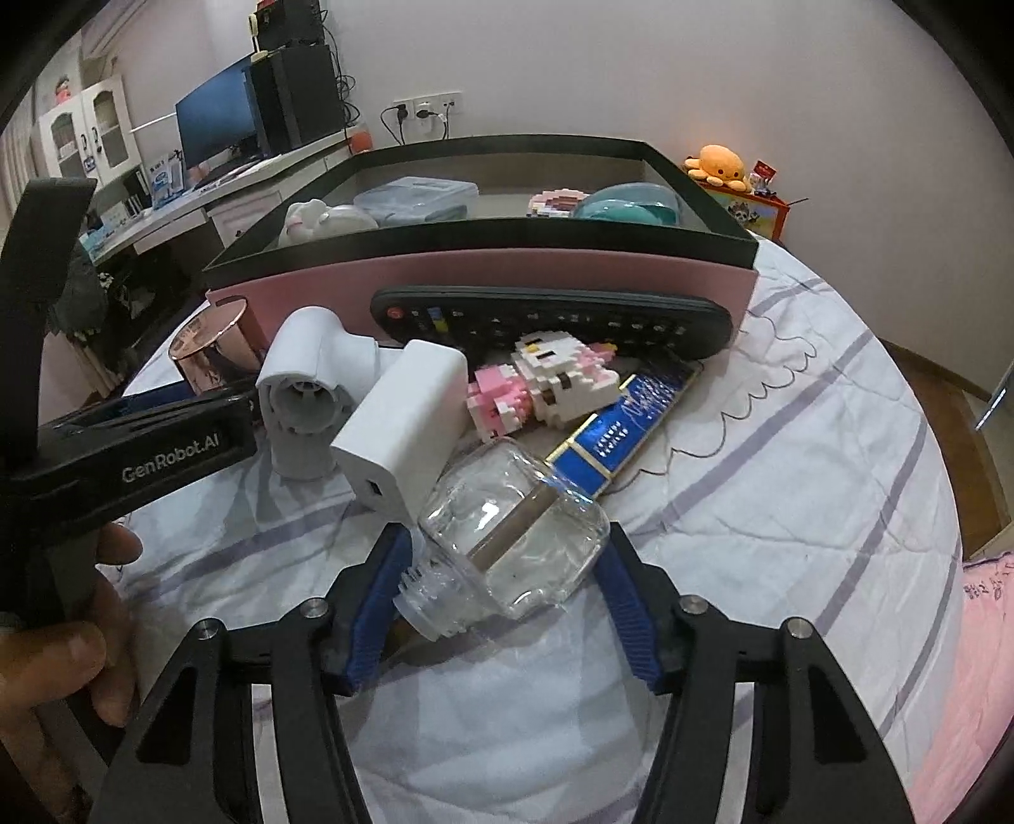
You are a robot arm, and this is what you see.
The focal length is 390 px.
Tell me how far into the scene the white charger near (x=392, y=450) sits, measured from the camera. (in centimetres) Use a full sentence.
The distance between the lens and the white charger near (x=392, y=450) is 10 centimetres.
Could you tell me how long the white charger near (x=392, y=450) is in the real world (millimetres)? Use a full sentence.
Taking its longest dimension, the white charger near (x=392, y=450) measures about 58 millimetres.
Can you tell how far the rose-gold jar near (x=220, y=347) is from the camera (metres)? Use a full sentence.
From where the picture was taken, the rose-gold jar near (x=220, y=347) is about 0.13 metres away.
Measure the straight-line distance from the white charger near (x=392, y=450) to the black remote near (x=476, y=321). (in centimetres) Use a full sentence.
Going straight from the white charger near (x=392, y=450) to the black remote near (x=476, y=321) covers 7 centimetres.
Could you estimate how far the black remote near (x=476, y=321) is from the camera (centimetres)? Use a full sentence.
The black remote near (x=476, y=321) appears at a camera distance of 15 centimetres.
